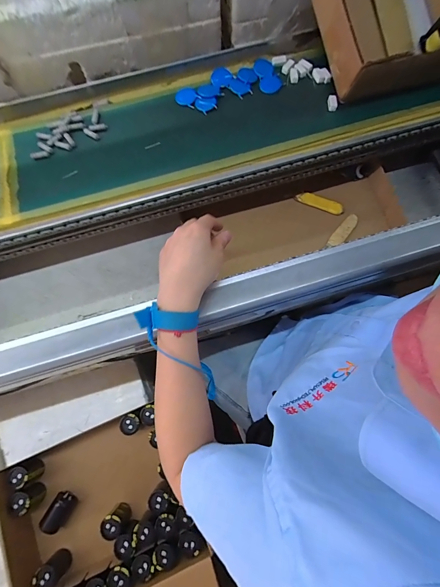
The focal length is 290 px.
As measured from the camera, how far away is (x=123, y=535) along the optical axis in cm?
47.1

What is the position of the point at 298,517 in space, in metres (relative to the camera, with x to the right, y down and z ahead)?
(0.044, 0.125, 0.164)

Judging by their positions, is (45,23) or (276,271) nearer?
(276,271)

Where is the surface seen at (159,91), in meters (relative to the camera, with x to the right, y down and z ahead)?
(-0.100, -0.330, 0.481)

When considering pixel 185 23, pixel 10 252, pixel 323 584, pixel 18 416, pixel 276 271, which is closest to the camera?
pixel 323 584

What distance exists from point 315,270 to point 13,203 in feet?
1.405

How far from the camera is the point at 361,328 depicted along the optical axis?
316 mm

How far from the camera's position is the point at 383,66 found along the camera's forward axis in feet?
1.281

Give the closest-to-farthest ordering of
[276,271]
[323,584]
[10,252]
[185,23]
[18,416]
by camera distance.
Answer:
[323,584]
[276,271]
[10,252]
[185,23]
[18,416]

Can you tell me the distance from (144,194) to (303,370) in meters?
0.315

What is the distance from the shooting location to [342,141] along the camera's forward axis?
436 mm

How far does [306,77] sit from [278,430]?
0.527 m

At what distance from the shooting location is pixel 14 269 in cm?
51.5

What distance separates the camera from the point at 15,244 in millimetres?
429

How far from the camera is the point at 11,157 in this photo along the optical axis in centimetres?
44.3

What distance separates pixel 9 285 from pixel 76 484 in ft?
1.245

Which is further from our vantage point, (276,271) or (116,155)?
(116,155)

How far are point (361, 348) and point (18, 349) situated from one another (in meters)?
0.395

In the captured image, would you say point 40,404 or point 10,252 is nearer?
point 10,252

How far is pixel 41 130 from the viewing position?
456 millimetres

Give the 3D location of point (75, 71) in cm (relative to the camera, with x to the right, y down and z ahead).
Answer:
(-26.4, -40.5, 53.7)

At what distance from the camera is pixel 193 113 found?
46.2 cm

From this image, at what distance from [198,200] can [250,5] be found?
36.9cm
